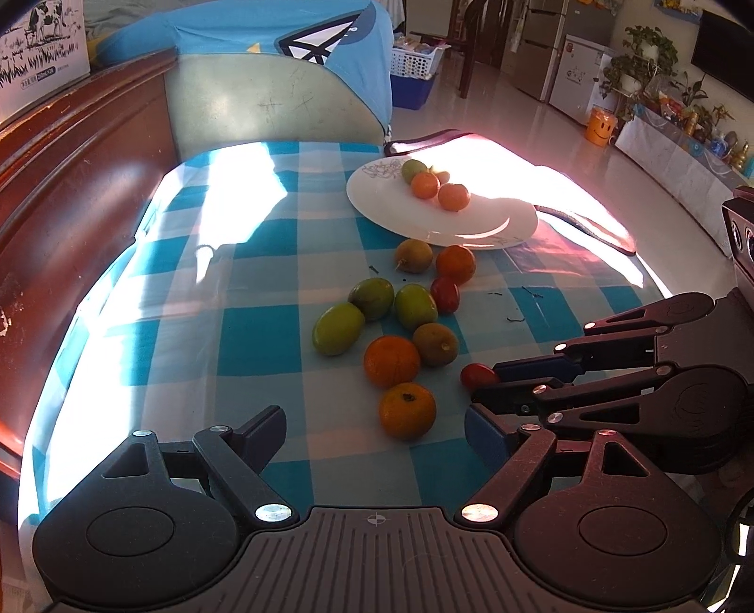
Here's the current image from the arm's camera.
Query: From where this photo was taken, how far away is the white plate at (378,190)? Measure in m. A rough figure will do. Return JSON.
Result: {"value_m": 0.35}
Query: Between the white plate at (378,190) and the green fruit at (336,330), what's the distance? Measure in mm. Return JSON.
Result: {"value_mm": 205}
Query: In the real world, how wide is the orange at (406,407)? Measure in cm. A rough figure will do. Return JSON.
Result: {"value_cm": 3}
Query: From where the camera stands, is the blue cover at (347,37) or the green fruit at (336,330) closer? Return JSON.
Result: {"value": "green fruit"}
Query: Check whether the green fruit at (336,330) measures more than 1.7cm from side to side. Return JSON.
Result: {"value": true}
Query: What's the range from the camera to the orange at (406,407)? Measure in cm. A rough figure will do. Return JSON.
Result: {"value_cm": 18}
